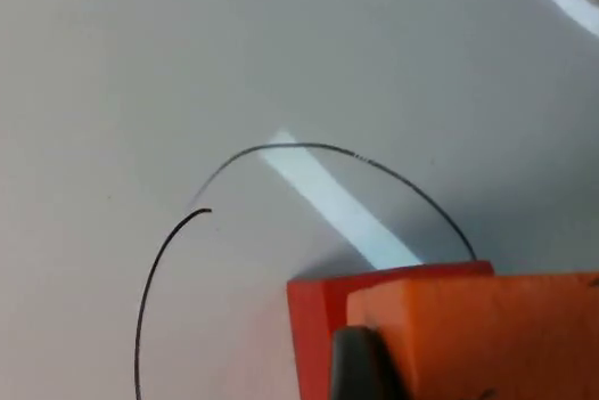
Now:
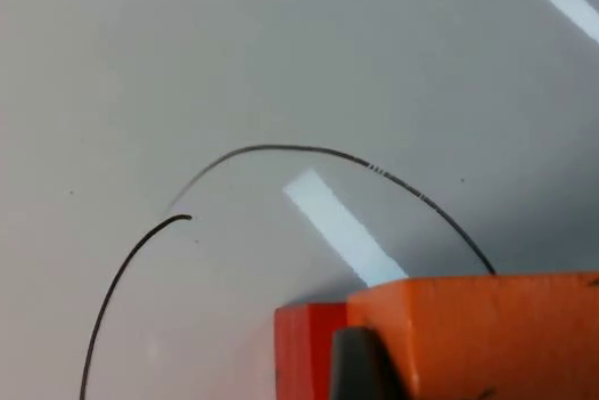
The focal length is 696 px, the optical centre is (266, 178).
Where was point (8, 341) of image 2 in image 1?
[69, 327]
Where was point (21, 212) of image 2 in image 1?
[67, 217]
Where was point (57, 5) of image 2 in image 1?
[78, 32]
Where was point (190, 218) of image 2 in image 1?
[210, 210]
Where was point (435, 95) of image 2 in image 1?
[409, 88]
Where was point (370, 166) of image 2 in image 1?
[356, 156]
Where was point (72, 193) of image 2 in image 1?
[109, 197]
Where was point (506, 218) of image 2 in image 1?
[474, 190]
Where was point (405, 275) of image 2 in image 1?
[394, 245]
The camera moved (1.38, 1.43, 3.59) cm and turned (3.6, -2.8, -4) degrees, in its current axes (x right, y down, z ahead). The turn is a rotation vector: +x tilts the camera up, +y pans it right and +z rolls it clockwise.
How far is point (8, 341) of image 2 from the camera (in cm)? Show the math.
Match in image 1: (69, 327)
Lens distortion: small
Without the rotation = (69, 327) rotated by (-3.6, 2.8, 4) degrees = (91, 358)
Shift in x = 91 - 8 = 83 px
Pixels from centre = 91 - 266 = -175 px
Depth = (focal length * move right - pixels from centre * move ahead) / shift = (696 * 1.38 - (-175) * 3.59) / 83 = (960.48 - (-628.25)) / 83 = 1588.73 / 83 = 19.1 cm
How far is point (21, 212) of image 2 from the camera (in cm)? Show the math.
Match in image 1: (67, 217)
Lens distortion: small
Without the rotation = (67, 217) rotated by (-3.6, 2.8, 4) degrees = (99, 248)
Shift in x = 99 - 21 = 78 px
Pixels from centre = 99 - 266 = -167 px
Depth = (focal length * move right - pixels from centre * move ahead) / shift = (696 * 1.38 - (-167) * 3.59) / 78 = (960.48 - (-599.53)) / 78 = 1560.01 / 78 = 20.0 cm
